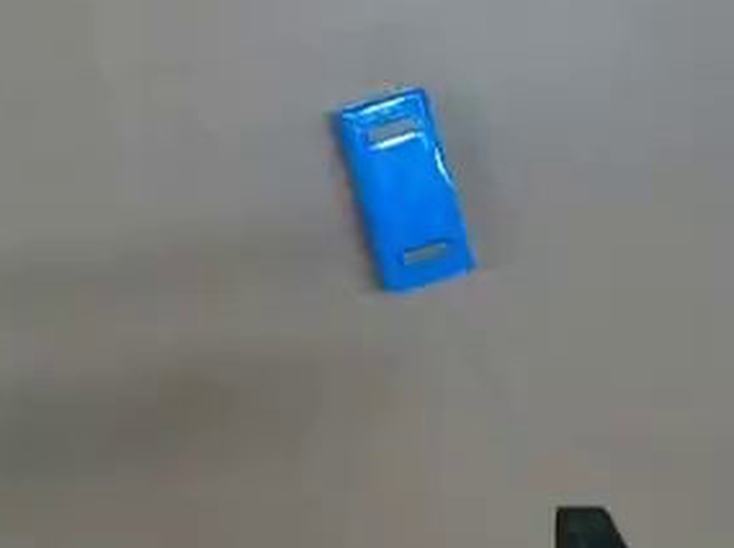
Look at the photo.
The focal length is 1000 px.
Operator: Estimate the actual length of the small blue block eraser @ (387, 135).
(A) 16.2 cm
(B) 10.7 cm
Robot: B
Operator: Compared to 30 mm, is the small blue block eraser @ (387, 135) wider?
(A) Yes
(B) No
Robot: A
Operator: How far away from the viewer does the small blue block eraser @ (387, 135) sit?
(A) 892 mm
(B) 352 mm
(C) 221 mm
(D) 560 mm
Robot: D
